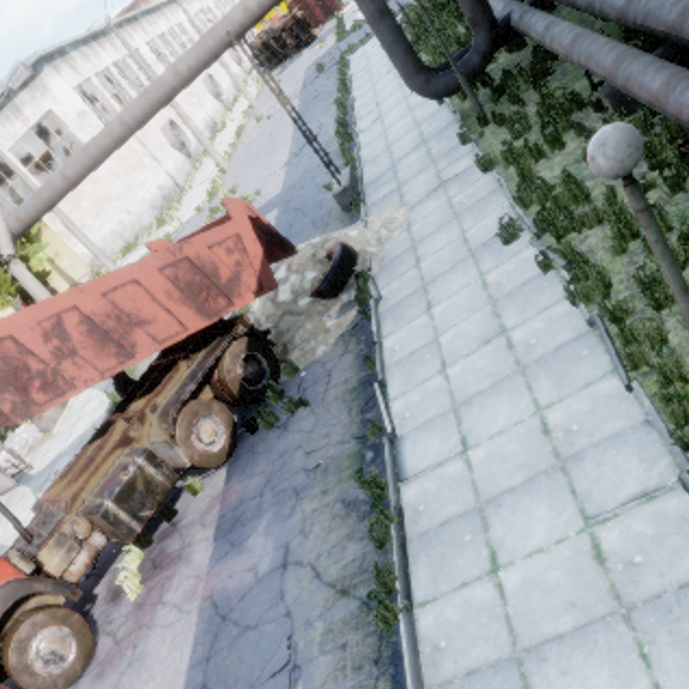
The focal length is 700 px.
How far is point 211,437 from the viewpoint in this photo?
12.3 m

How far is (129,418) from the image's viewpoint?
1243 cm

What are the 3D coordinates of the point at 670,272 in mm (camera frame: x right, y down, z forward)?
(2142, -442, 4747)

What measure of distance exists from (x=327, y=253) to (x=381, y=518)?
8.46 metres

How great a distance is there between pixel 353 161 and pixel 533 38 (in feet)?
24.4

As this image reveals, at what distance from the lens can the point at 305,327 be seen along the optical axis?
14.4 metres

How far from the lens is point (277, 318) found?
1525 cm

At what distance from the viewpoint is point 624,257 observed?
382 inches

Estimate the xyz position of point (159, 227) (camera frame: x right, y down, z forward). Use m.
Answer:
(-10.32, -6.29, 39.72)

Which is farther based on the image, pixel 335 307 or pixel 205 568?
pixel 335 307

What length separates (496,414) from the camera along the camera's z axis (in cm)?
879

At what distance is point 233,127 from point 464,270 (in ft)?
150

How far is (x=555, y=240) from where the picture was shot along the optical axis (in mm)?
11230

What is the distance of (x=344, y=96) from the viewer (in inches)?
1246

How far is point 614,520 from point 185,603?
6.36 m

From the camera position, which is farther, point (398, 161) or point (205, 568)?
point (398, 161)

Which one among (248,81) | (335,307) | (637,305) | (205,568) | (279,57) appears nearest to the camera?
(637,305)

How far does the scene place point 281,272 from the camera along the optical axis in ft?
51.7

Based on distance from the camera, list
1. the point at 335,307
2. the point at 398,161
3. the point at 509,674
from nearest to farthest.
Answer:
the point at 509,674 < the point at 335,307 < the point at 398,161

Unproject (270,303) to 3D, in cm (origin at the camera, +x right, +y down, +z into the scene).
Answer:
(-165, -83, 1563)

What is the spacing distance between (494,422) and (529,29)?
37.3ft

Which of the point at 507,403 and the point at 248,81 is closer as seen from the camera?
the point at 507,403

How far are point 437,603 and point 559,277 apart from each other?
538cm
